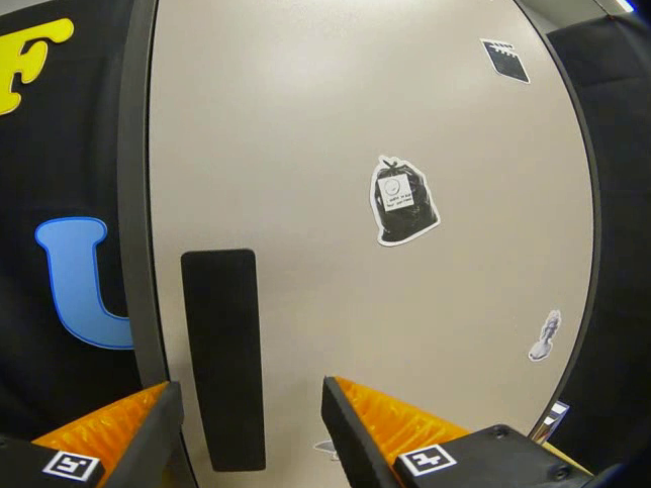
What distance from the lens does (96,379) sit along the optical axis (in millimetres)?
472

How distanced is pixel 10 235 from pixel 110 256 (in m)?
0.23

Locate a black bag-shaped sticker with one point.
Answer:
[403,200]

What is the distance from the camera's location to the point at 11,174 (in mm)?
409

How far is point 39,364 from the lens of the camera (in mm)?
424

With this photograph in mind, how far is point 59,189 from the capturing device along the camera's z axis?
455mm

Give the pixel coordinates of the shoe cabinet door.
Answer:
(364, 129)

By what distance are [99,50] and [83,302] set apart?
61.5cm

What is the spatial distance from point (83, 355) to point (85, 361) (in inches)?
0.60

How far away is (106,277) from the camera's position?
1.588ft

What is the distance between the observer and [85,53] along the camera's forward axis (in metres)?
0.45

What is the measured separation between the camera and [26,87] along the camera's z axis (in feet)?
1.33

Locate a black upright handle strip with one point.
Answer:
[223,359]

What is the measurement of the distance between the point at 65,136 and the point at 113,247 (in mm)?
276

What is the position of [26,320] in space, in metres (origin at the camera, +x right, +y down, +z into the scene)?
(-0.547, 0.174, 0.418)

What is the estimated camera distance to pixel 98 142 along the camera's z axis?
1.589ft

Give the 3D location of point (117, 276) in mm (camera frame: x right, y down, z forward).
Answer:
(-356, 66, 491)
